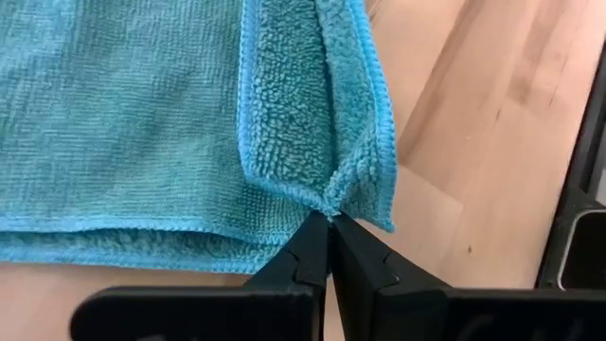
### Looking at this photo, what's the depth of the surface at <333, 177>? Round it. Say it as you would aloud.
Twelve centimetres.

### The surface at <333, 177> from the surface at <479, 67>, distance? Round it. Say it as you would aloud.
Twelve centimetres.

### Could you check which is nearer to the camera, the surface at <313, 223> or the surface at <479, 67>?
The surface at <313, 223>.

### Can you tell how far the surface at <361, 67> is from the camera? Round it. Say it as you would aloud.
Twelve centimetres.

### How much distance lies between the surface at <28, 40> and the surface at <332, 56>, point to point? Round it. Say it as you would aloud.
Twelve centimetres.

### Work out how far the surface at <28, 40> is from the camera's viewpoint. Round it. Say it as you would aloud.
Twelve centimetres.

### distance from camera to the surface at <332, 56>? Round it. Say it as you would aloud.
Thirteen centimetres.

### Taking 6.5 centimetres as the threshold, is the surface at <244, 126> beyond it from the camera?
Yes.

